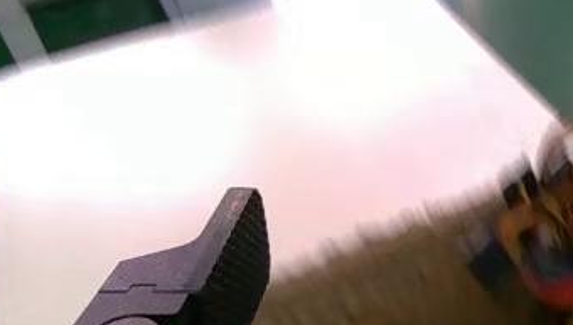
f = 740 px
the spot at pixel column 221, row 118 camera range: 88.2 centimetres
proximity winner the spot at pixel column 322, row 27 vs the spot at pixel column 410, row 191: the spot at pixel column 410, row 191
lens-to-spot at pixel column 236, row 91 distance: 91.8 centimetres
